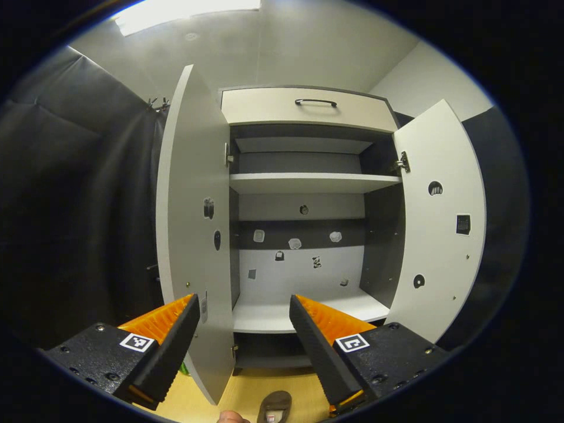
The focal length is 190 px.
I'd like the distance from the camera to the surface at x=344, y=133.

Looks like 49 cm.

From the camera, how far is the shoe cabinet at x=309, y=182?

I'd say 46 cm.

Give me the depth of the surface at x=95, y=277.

About 32 cm.

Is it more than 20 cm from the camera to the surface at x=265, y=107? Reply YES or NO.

YES

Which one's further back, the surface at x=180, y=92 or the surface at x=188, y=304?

The surface at x=180, y=92 is further away.

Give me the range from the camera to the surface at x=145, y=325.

The camera is 7 cm from the surface at x=145, y=325.

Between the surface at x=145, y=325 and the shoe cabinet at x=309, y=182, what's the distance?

Around 45 cm, point to point.

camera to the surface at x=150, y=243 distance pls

The camera is 66 cm from the surface at x=150, y=243.

